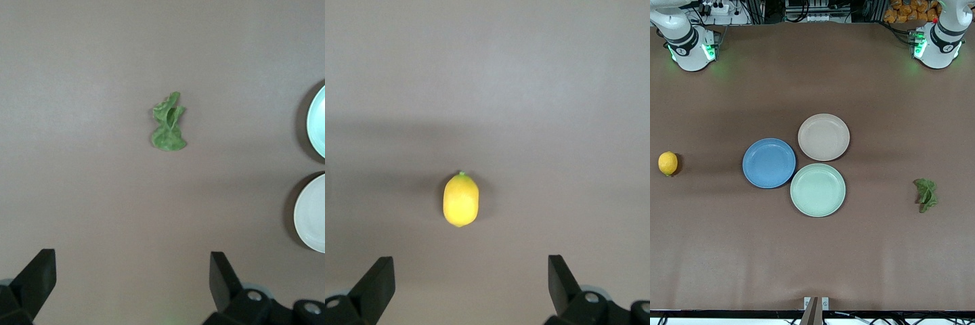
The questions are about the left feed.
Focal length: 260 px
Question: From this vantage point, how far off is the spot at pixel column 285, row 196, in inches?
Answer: Maybe 24.5 in.

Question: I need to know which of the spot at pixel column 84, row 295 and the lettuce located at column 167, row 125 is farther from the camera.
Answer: I think the spot at pixel column 84, row 295.

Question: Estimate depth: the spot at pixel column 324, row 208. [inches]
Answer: Its depth is about 24.6 in.

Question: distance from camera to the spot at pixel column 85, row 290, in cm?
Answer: Around 64.3 cm.

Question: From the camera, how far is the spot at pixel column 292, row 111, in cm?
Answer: I'd say 59.1 cm.

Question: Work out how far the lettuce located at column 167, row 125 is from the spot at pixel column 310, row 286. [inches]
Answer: I'd say 21.0 in.

